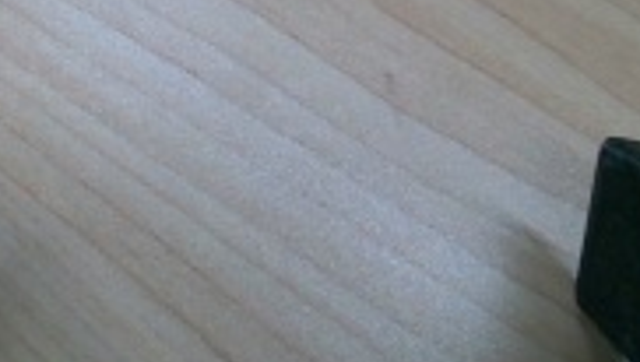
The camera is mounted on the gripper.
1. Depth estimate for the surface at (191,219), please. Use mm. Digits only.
105
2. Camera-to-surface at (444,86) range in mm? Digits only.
120
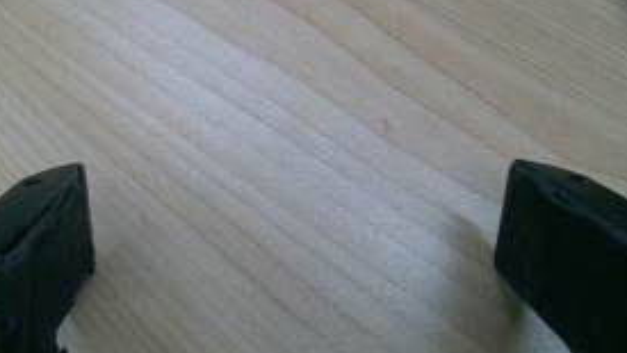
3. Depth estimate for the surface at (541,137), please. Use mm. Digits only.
123
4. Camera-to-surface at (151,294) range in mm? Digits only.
96
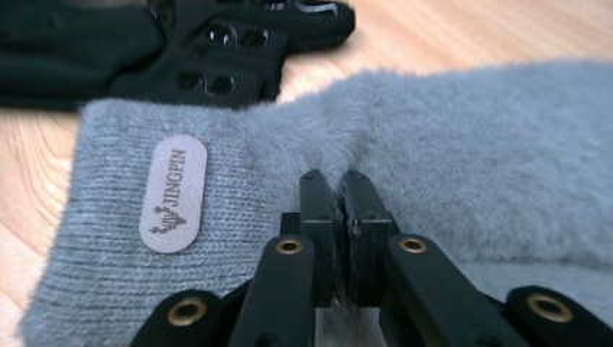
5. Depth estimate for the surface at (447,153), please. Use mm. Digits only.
119
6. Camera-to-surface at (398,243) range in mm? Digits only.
71
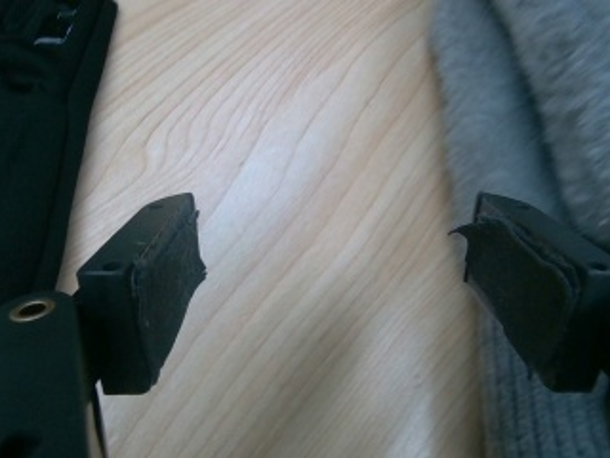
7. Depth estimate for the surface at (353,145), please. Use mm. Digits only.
168
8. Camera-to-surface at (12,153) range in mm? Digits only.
136
